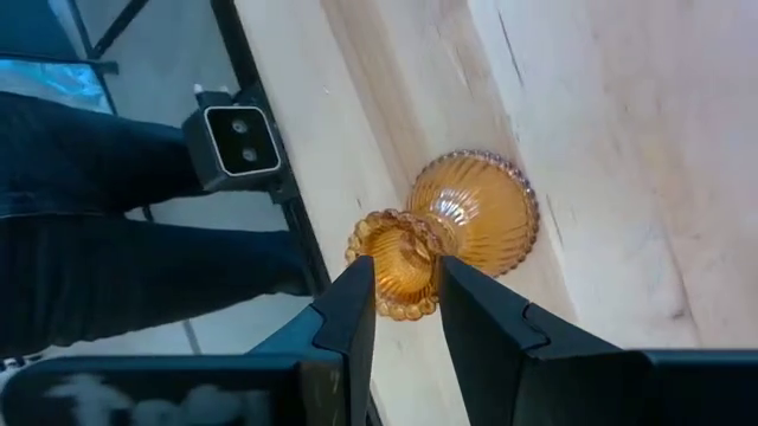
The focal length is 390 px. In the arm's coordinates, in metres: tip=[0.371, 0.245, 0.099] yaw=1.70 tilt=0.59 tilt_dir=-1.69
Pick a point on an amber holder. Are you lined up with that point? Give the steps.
Amber holder: pixel (469, 218)
Going straight down, the gripper lands at: (488, 227)
Error right in the picture ≈ -0.007 m
Error up in the picture ≈ 0.003 m
Picture right, in the arm's axes = (cos(yaw), sin(yaw)) = (cos(1.70), sin(1.70)) = (-0.129, 0.992)
Picture up, in the arm's axes = (-sin(yaw), cos(yaw)) = (-0.992, -0.129)
Move = error right × picture right + error up × picture up = -0.007 × (-0.129, 0.992) + 0.003 × (-0.992, -0.129) = (-0.002, -0.007) m
Target = tip + move = (0.371, 0.245) + (-0.002, -0.007) = (0.369, 0.238) m
Length of the move = √((-0.002)² + (-0.007)²) = 0.007 m
Lined up (within 0.02 m)? 0.007 < 0.02, so yes
